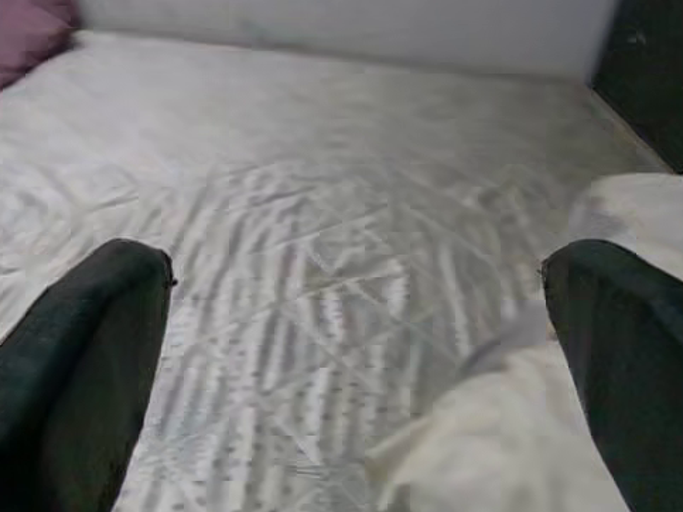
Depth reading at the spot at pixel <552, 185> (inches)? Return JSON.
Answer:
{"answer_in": 36.5}
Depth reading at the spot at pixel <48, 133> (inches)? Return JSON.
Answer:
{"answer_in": 35.4}
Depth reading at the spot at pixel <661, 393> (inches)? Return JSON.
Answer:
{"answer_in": 3.0}
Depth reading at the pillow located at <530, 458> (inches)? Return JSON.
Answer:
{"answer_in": 15.0}
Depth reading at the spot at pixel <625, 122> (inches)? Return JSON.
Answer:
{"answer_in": 46.0}
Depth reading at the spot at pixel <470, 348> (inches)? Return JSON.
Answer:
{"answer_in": 24.3}
